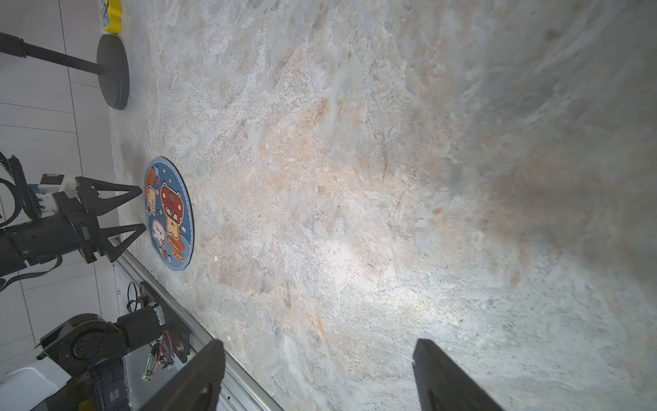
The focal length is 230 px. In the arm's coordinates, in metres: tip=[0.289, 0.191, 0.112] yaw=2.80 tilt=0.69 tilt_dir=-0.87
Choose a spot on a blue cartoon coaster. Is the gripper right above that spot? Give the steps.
Blue cartoon coaster: pixel (169, 219)
Going straight down, the gripper lands at: (397, 271)
Offset right in the picture ~ -0.387 m
Offset up in the picture ~ 0.001 m
Picture right, in the arm's axes = (cos(yaw), sin(yaw)) = (cos(2.80), sin(2.80)) = (-0.942, 0.335)
Picture up, in the arm's axes = (-sin(yaw), cos(yaw)) = (-0.335, -0.942)
Move = offset right * picture right + offset up * picture up = -0.387 * (-0.942, 0.335) + 0.001 * (-0.335, -0.942) = (0.364, -0.131) m
Goal = tip + move = (0.289, 0.191) + (0.364, -0.131) = (0.653, 0.060) m
Distance to move = sqrt(0.364**2 + (-0.131)**2) = 0.387 m
Lined up (within 0.02 m)? 0.387 >= 0.02, so no
